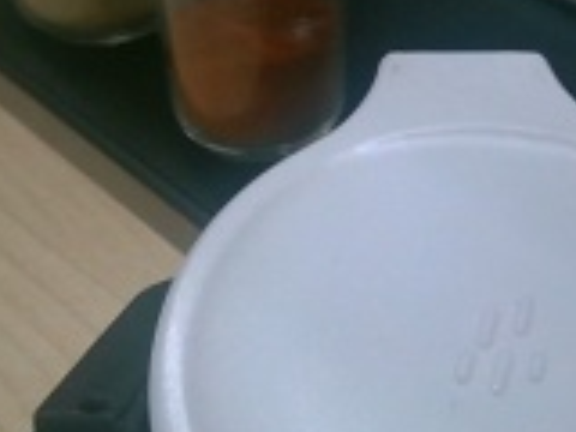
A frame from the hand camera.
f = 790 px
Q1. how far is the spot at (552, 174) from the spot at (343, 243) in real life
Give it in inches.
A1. around 1.0 inches

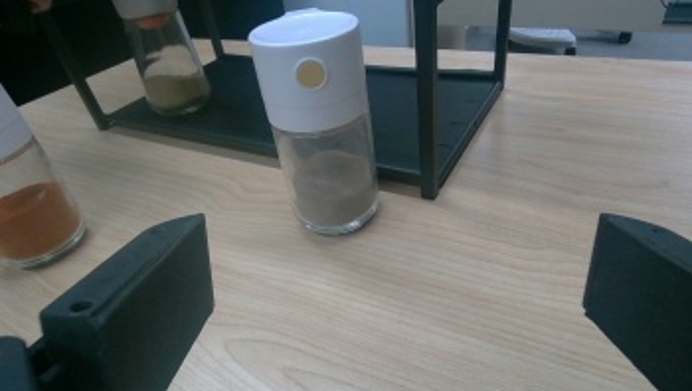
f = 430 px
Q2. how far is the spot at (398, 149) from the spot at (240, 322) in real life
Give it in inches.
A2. around 7.4 inches

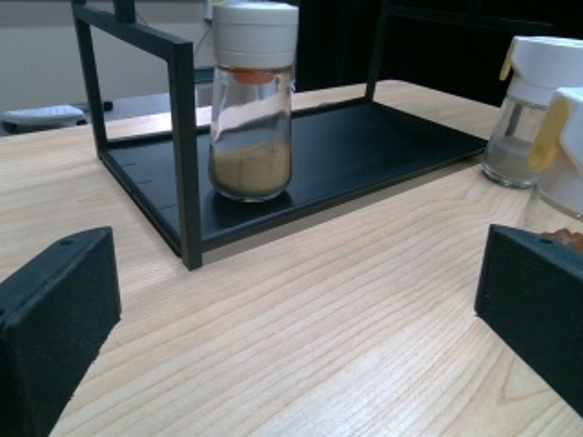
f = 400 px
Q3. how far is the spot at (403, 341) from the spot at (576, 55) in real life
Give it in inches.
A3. around 11.8 inches

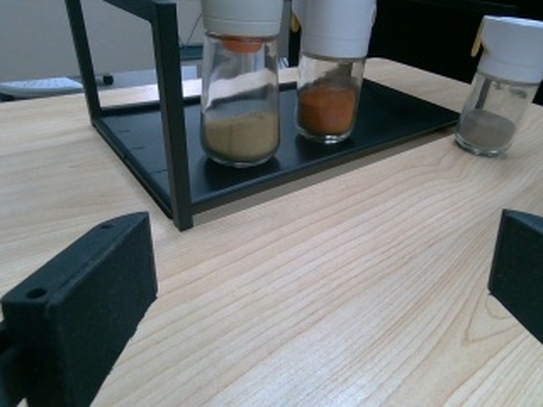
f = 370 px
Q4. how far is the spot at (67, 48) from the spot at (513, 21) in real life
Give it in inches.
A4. around 58.0 inches

